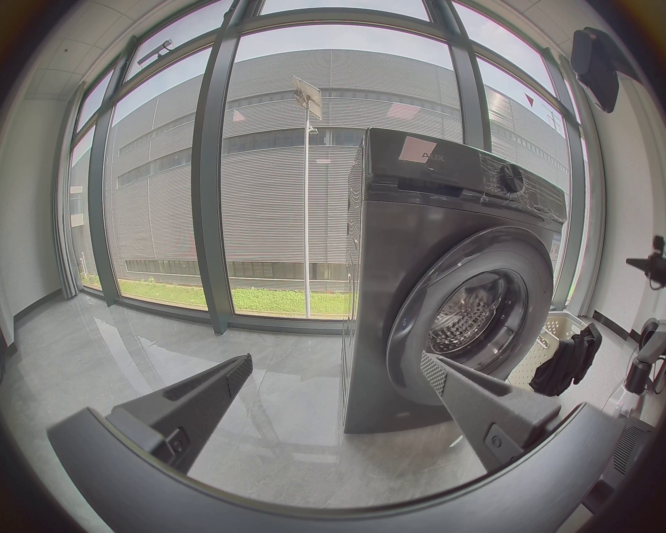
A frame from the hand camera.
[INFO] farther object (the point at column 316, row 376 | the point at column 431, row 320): the point at column 316, row 376
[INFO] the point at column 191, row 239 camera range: 95.5 centimetres
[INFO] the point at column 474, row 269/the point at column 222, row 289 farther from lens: the point at column 222, row 289
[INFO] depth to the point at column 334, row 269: 100.2 centimetres
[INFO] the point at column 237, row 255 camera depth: 99.2 centimetres
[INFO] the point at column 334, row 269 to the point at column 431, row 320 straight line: 72.4 centimetres
